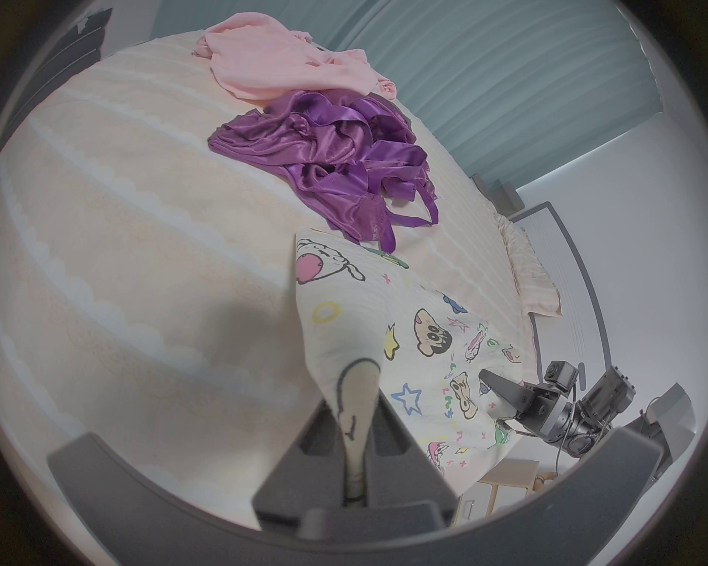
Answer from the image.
Q: What depth would a depth sensor at the camera report for the surface at [258, 244]?
A: 0.130 metres.
Q: Give me the depth of the surface at [479, 149].
A: Roughly 1.103 metres from the viewpoint.
Q: I'm wondering how far the surface at [226, 232] is from the surface at [183, 276].
A: Somewhere around 0.043 metres.
Q: Tell me the distance from the viewpoint to the surface at [265, 122].
A: Around 0.134 metres.
Q: Compute the depth of the surface at [226, 232] in camera coordinates.
A: It's 0.118 metres away.
Q: Could you estimate how far the surface at [183, 276] is from the camera?
A: It's about 0.094 metres away.
Q: What depth does the camera see the surface at [176, 262] at?
A: The depth is 0.093 metres.
